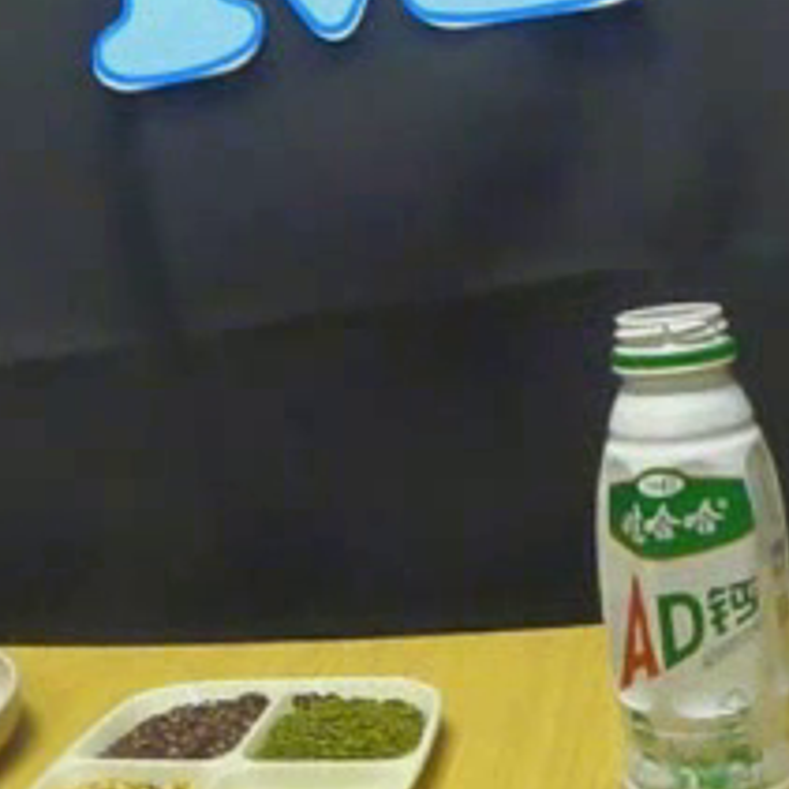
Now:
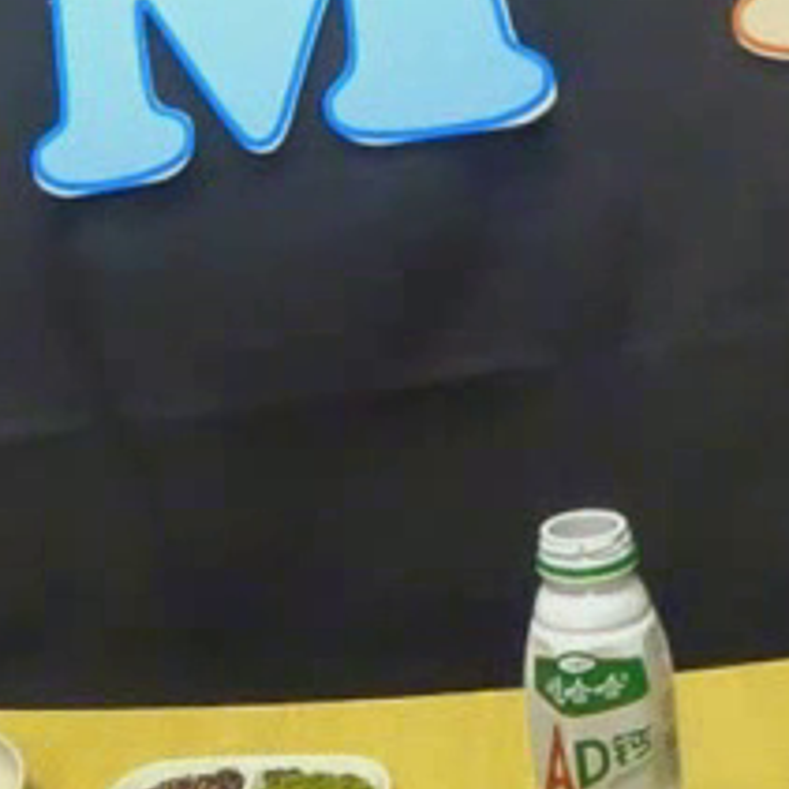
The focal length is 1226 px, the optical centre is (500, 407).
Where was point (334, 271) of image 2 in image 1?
[413, 167]
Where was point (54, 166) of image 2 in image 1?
[115, 60]
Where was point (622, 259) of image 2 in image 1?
[729, 151]
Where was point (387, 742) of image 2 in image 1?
[444, 667]
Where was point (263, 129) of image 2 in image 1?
[336, 14]
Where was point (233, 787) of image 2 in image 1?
[255, 710]
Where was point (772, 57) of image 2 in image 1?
out of view
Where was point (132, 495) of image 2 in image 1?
[188, 416]
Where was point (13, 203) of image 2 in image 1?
[75, 104]
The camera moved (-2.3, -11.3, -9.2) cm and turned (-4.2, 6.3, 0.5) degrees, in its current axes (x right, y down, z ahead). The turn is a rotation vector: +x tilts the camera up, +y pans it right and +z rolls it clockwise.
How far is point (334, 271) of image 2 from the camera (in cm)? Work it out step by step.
Match in image 1: (413, 167)
Lens distortion: too large to triangulate
Depth ≈ 77.2 cm
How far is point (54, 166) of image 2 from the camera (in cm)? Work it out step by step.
Match in image 1: (115, 60)
Lens distortion: too large to triangulate
Depth ≈ 74.9 cm
